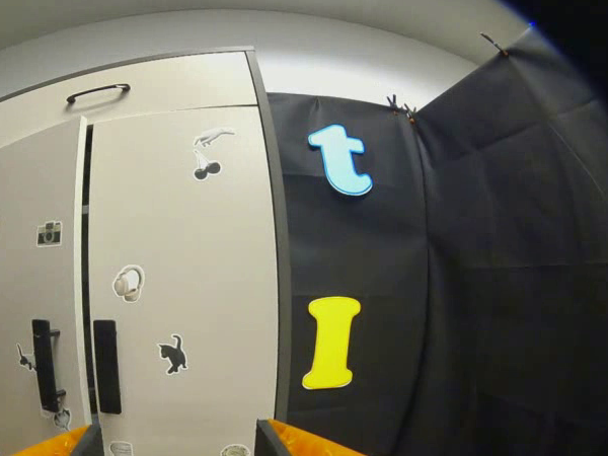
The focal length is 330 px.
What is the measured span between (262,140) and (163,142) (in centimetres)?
14.1

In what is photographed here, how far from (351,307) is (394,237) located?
29.7 cm

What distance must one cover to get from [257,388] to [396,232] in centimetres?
81.7

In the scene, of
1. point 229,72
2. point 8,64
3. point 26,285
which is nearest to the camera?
point 26,285

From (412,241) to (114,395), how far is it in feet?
3.287

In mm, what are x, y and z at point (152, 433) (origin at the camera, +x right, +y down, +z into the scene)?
(-177, 310, 315)

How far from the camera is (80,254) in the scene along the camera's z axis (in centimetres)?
32.8

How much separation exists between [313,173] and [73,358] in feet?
2.955

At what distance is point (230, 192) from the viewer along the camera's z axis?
422mm

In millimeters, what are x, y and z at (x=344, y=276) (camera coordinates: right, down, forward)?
(127, 159, 990)

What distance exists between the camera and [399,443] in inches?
36.03

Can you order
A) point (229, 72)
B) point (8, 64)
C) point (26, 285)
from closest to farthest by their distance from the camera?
point (26, 285) → point (229, 72) → point (8, 64)

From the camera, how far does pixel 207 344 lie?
0.366 meters

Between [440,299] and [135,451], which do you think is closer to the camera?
[135,451]

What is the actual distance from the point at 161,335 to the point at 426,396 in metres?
0.951

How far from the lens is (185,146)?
16.66 inches

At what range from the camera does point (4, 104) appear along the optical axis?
385mm

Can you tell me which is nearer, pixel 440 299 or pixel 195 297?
pixel 195 297

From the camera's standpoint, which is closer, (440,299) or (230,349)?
(230,349)

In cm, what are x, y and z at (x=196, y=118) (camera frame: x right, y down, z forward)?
(-14.3, -18.9, 44.1)

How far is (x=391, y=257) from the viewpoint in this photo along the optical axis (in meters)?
1.045

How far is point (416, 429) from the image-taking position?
2.890 ft

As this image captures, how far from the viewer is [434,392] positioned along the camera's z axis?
2.925ft
